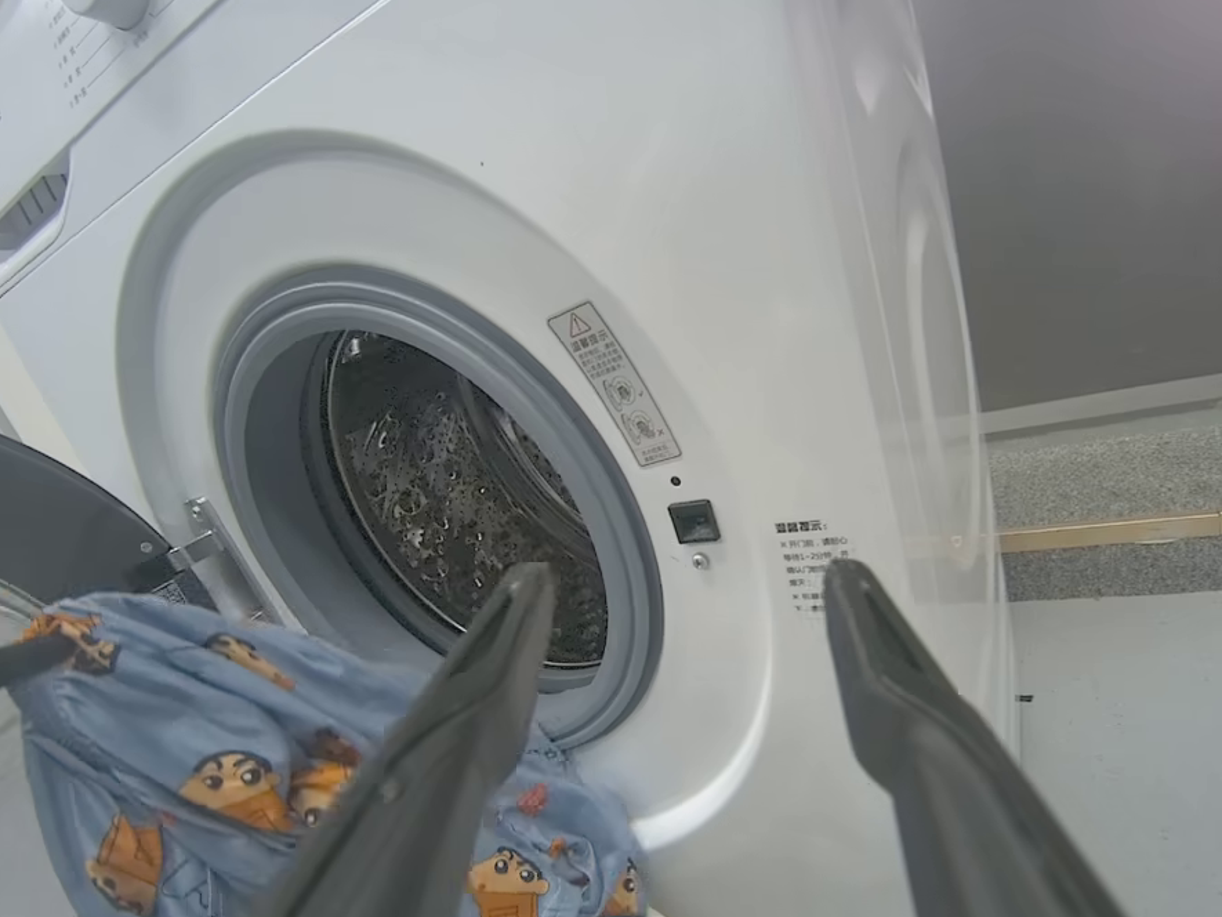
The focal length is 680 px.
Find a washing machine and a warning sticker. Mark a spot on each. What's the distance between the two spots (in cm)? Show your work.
Washing machine: pixel (468, 261), depth: about 32.4 cm
Warning sticker: pixel (579, 323), depth: about 31.5 cm
Gap across the image: about 6.3 cm
Depth gap = 32.4 - 31.5 = 0.9 cm
Distance = sqrt(gap across the image^2 + depth gap^2) = sqrt(6.3^2 + 0.9^2) = 6.4 cm
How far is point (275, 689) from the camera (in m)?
0.315
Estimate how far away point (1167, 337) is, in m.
1.007
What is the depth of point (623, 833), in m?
0.433
